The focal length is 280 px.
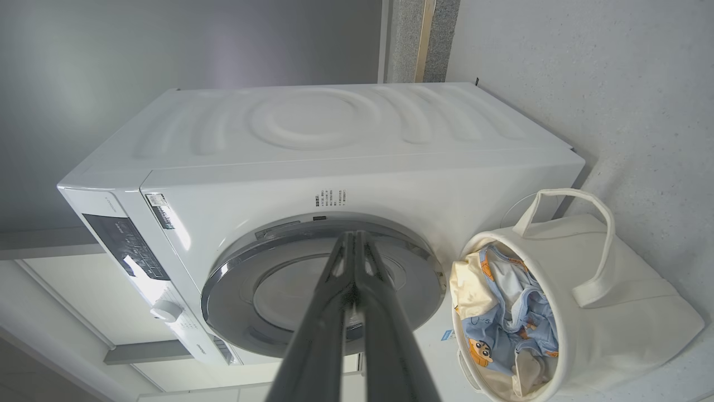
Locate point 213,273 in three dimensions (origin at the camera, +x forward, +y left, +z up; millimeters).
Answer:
(451, 231, -119)

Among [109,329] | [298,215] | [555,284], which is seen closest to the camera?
[555,284]

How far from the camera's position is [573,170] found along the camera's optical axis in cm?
45.7

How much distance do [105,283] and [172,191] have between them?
1.54 meters

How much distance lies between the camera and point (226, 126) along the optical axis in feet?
1.69

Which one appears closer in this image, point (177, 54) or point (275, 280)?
point (275, 280)

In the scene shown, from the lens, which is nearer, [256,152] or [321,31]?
[256,152]

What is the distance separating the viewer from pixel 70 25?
91.7 centimetres

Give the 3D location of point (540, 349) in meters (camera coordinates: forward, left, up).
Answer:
(0.399, -0.279, -0.221)

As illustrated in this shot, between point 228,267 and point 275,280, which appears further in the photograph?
point 275,280

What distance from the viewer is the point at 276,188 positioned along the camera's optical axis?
393mm

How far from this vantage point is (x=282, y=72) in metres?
1.15

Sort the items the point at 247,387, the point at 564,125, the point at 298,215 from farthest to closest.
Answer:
1. the point at 247,387
2. the point at 564,125
3. the point at 298,215

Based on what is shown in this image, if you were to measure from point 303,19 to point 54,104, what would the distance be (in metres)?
1.05

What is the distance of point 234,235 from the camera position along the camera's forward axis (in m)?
0.43

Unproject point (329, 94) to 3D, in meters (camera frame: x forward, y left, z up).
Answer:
(0.653, 0.059, 0.255)

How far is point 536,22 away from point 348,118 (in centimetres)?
45.8

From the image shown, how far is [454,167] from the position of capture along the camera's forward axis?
421 millimetres

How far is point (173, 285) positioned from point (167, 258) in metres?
0.12

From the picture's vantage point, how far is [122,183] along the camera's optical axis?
378 mm

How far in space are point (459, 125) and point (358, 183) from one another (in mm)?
275

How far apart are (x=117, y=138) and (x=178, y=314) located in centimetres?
41.2

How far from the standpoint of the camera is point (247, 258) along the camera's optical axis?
428 mm
